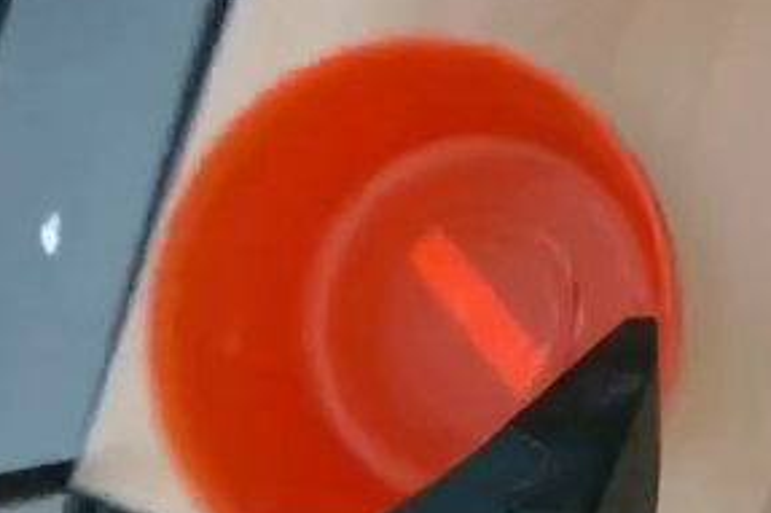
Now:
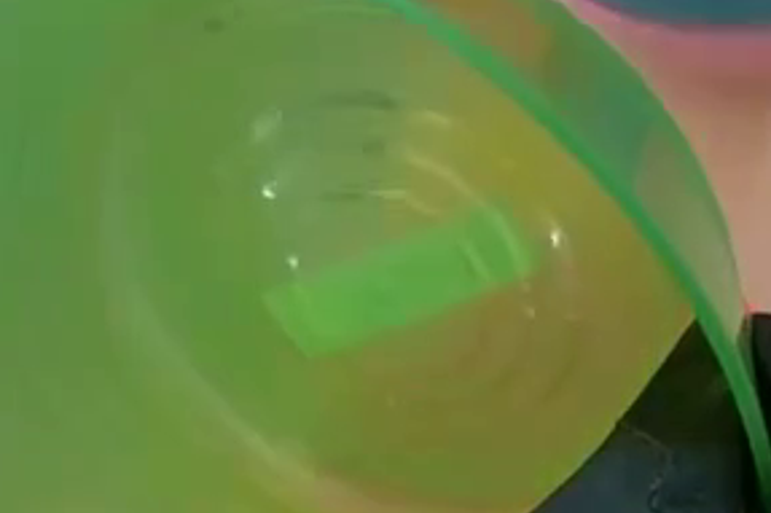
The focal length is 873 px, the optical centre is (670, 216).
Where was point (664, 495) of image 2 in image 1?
on the gripper
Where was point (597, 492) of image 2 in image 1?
on the gripper
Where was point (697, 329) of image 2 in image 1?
on the gripper
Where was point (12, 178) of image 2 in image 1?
out of view
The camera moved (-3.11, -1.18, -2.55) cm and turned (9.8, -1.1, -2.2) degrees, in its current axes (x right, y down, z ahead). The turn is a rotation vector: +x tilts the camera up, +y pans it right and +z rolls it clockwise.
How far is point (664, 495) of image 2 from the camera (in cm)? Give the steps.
Match in image 1: it moves with the camera, so can't triangulate
Estimated depth ≈ 6.3 cm
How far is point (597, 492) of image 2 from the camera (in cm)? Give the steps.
Match in image 1: it moves with the camera, so can't triangulate
Estimated depth ≈ 6.4 cm
